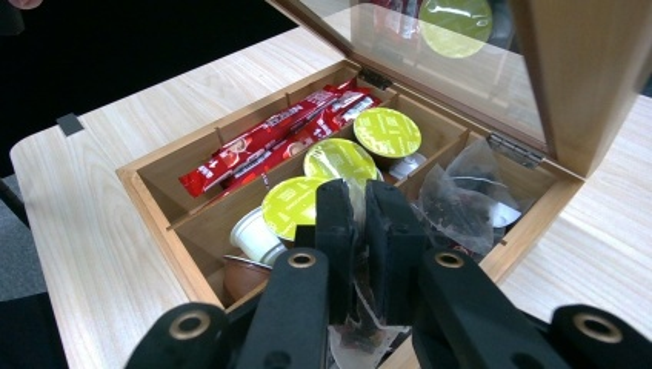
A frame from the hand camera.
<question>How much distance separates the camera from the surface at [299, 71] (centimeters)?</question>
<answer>46.8 centimeters.</answer>
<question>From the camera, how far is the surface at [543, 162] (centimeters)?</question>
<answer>Looks like 21.9 centimeters.</answer>
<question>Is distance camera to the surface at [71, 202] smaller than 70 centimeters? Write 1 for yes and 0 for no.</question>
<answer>1</answer>
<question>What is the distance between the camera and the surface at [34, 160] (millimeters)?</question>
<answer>Around 371 millimeters.</answer>
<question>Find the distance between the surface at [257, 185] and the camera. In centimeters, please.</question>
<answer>About 23.2 centimeters.</answer>
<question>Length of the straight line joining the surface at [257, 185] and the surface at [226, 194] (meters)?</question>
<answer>It comes to 0.026 meters.</answer>
